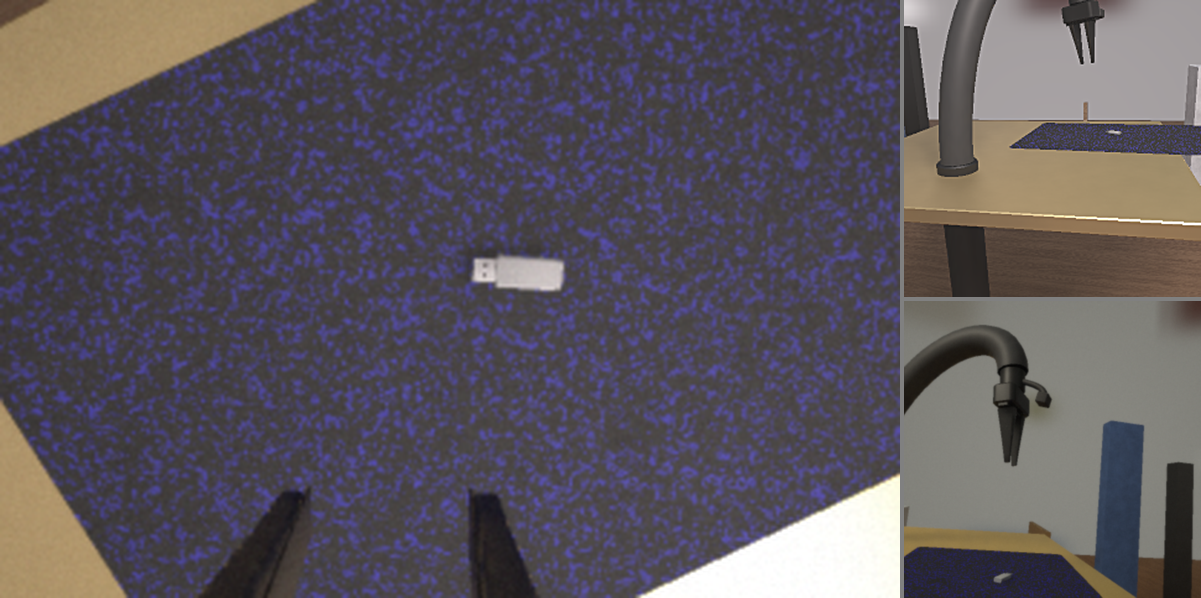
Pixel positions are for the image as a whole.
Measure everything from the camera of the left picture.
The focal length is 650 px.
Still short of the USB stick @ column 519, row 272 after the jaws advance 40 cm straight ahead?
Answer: Nope
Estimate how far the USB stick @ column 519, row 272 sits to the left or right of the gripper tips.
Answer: Right by 5.1 cm
